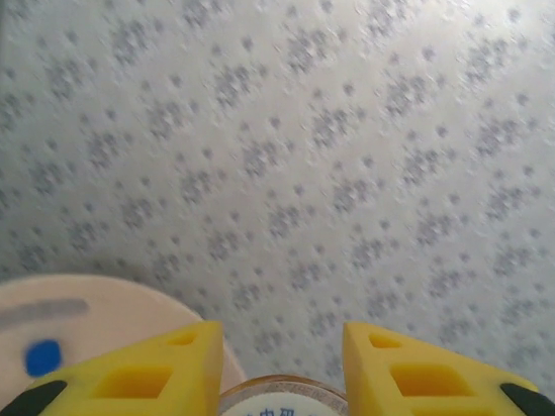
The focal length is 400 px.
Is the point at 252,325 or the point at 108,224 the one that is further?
the point at 252,325

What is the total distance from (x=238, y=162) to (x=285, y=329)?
0.391 metres

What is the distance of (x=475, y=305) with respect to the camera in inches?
21.37

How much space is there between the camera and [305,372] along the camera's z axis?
67mm

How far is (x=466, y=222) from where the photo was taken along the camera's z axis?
0.487 metres

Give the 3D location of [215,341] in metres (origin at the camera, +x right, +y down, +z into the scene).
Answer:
(-0.012, 0.027, 0.079)

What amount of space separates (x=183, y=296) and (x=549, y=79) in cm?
51.2

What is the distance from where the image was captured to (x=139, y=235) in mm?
515

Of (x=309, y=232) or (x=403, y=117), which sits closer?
(x=403, y=117)

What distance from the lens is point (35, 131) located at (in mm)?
457

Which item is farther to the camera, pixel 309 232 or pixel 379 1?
pixel 309 232

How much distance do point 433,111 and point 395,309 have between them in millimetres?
274

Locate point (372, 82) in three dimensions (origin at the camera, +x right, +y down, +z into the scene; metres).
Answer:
(0.101, -0.134, 0.417)

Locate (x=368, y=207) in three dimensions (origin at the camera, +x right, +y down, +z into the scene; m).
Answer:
(0.110, -0.001, 0.483)

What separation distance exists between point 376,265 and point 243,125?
0.815 ft

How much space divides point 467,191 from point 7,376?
0.524 metres

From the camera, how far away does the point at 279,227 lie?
1.642ft

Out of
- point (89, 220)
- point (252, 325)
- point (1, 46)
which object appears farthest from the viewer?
point (252, 325)

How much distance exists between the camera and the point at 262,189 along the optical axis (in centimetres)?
47.8

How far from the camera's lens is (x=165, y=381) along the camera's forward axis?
68mm

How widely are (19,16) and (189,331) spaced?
0.462 meters

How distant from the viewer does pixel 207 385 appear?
0.248 ft

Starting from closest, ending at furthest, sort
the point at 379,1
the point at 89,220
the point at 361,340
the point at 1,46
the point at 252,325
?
the point at 361,340
the point at 379,1
the point at 1,46
the point at 89,220
the point at 252,325
